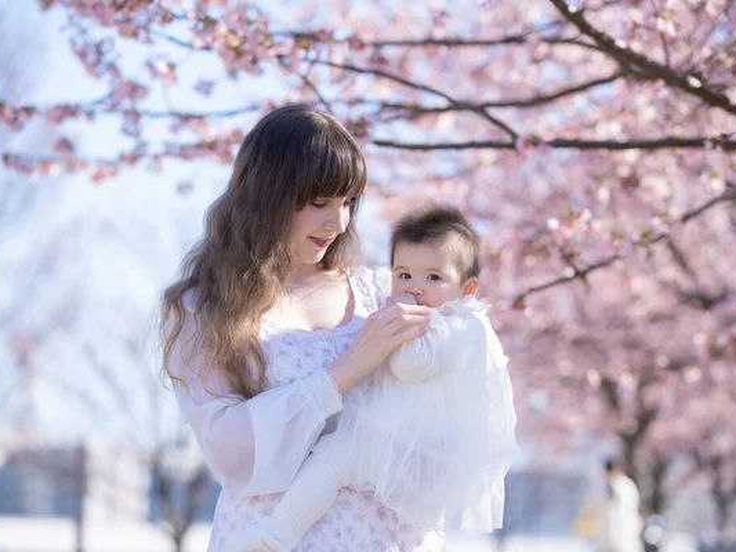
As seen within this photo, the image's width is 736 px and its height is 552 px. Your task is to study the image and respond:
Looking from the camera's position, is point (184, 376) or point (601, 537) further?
point (601, 537)

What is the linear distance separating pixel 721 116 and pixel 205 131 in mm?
3577

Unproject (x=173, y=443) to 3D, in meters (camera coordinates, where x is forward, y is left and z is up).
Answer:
(11.69, 2.11, -1.82)

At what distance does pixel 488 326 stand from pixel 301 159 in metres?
0.53

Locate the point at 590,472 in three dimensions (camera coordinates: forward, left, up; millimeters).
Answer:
(22380, -4632, -4100)

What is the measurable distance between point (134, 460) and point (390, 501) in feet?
36.2

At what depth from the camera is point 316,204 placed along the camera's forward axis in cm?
231

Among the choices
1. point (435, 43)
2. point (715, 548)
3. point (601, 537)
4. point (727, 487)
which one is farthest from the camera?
point (727, 487)

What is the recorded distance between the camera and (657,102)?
5.78 meters

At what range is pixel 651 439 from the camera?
1713 centimetres

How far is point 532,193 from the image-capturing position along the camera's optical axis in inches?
374

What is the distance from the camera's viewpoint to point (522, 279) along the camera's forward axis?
28.9 feet

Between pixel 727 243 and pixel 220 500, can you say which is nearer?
pixel 220 500

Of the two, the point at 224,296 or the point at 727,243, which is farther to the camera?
the point at 727,243

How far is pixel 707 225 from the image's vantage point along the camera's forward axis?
33.2 feet

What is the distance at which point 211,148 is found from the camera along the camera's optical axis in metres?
4.69

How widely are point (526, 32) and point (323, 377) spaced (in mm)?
2657

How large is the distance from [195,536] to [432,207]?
20232 mm

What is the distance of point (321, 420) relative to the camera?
7.06 ft

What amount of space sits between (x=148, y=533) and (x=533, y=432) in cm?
863

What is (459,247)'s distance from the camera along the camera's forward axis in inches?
93.2

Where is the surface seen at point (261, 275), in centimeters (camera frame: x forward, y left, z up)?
(229, 23, 0)

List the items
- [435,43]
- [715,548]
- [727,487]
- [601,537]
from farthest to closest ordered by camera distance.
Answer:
1. [727,487]
2. [715,548]
3. [601,537]
4. [435,43]
